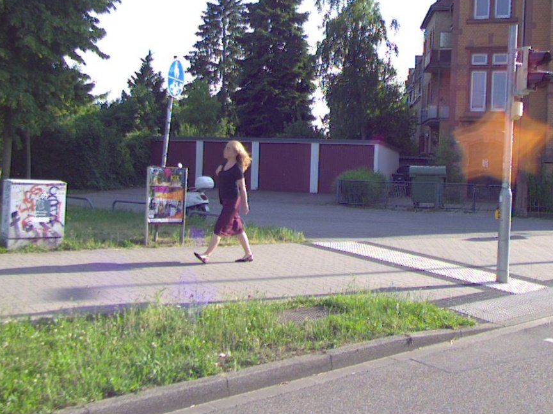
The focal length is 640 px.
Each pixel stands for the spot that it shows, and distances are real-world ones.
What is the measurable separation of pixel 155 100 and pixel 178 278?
63.3 m

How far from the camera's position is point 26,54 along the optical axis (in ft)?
57.4

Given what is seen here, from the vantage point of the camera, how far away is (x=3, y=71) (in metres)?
15.7

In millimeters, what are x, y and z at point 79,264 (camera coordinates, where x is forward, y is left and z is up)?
(8214, 2525, -704)

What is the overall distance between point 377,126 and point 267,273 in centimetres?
4251

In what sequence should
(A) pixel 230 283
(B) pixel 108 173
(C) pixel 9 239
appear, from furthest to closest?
(B) pixel 108 173, (C) pixel 9 239, (A) pixel 230 283

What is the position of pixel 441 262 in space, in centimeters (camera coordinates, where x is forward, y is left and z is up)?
(988, -257, -82)

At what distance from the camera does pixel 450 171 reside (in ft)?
81.2

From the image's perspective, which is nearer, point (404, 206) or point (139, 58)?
point (404, 206)

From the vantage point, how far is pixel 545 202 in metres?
19.8

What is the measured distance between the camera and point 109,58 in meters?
20.4

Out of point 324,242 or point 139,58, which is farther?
point 139,58

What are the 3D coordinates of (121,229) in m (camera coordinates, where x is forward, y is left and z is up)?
(12.01, 2.92, -0.40)

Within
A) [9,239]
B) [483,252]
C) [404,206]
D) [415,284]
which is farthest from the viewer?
[404,206]

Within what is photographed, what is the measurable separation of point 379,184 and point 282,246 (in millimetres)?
14511

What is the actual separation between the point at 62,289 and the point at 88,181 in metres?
19.2

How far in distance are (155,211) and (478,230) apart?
7694 mm

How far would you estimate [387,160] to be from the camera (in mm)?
29215

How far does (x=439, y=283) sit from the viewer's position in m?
8.28

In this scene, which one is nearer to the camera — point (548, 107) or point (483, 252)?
point (483, 252)

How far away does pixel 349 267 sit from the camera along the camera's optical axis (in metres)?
9.16

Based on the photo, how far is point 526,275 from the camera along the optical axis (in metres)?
9.29

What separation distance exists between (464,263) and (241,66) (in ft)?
162
